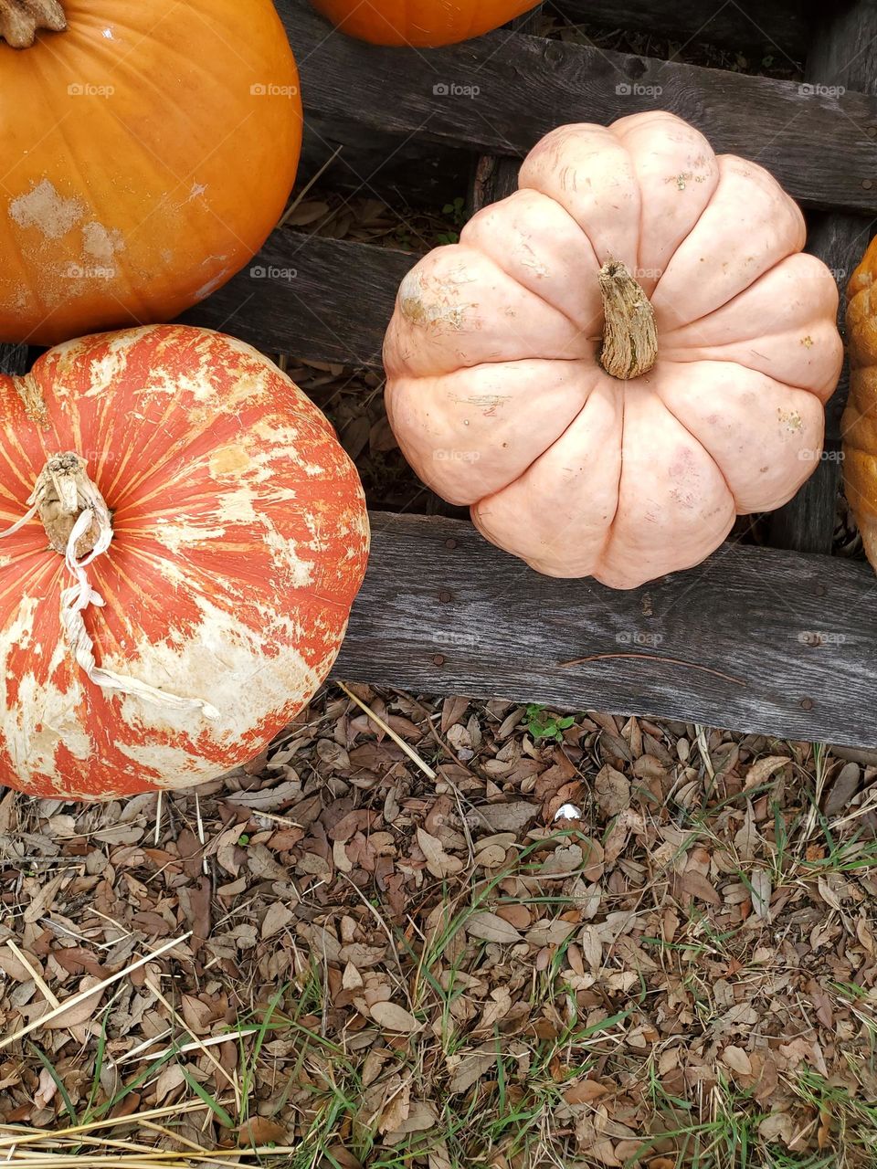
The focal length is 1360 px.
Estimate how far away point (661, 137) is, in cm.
85.9
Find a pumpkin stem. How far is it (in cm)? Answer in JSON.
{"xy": [626, 324], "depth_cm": 82.2}
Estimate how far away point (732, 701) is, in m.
1.009
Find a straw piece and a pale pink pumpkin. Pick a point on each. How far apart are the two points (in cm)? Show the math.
Straw piece: pixel (389, 733), depth ≈ 114.9 cm
Pale pink pumpkin: pixel (552, 383), depth ≈ 86.0 cm
Gap in the image plane ≈ 27.8 cm
Depth gap = 114.9 − 86.0 = 28.9 cm
Straight-line distance = √(gap in the image plane² + depth gap²) = √(27.8² + 28.9²) = 40.1 cm
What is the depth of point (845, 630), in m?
1.007
